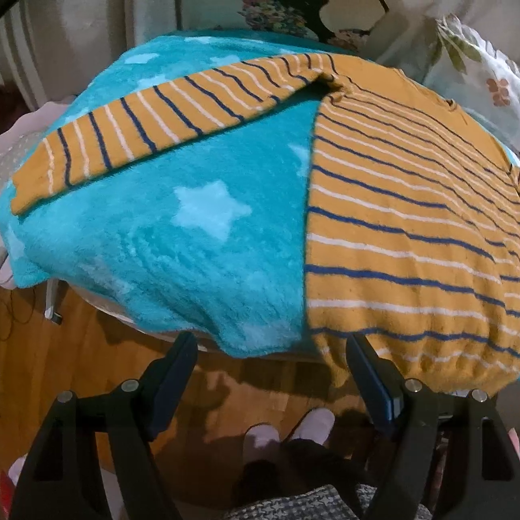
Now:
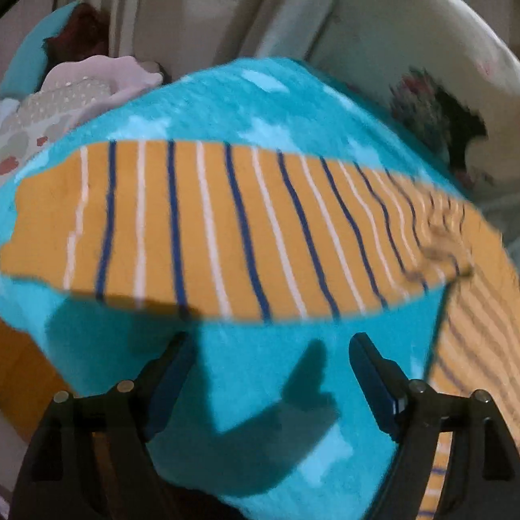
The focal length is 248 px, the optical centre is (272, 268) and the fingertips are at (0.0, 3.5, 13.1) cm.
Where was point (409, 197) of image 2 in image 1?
[260, 65]
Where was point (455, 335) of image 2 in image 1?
[341, 125]
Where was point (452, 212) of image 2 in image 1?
[316, 61]
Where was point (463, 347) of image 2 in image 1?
[359, 133]
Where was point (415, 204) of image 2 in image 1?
[266, 67]
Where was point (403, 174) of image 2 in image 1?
[260, 57]
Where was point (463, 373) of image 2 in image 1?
[367, 148]
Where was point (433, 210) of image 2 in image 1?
[287, 65]
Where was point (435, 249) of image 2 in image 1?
[290, 80]
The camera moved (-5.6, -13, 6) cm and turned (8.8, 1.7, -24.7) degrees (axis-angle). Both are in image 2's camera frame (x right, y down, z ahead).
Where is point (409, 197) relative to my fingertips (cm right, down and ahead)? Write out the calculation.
Same point in image 1: (260, 65)
Lens distortion: significant, but it mostly cancels in the depth
With the camera's turn undone = (260, 65) rotated by (-8.8, -1.7, 24.7) degrees = (324, 132)
Parallax in x = 324 − 409 = -85 px
Pixels from centre = 324 − 272 = 52 px
Depth = (focal length × move right − pixels from centre × move ahead) / parallax = (248 × (-5.6) − 52 × 6) / (-85) = (-1388.8 − 312) / (-85) = -1700.8 / (-85) = 20.0 cm
Right of the camera ≈ 12.9 cm
Down from the camera ≈ -6.6 cm
From the fingertips = (right, down, depth) − fingertips = (12.9, -6.6, 20.0) − (0.0, 3.5, 13.1) = (12.9, -10.1, 6.9) cm
If I closed now, would that point be between the fingertips? no
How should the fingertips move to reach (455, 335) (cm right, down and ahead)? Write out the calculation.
Same point in image 1: (341, 125)
Lens distortion: too large to triangulate
Depth ≈ 16.8 cm
Right of the camera ≈ 16.1 cm
Down from the camera ≈ 5.9 cm
From the fingertips = (right, down, depth) − fingertips = (16.1, 5.9, 16.8) − (0.0, 3.5, 13.1) = (16.1, 2.4, 3.7) cm
If I closed now, would that point be between the fingertips? no
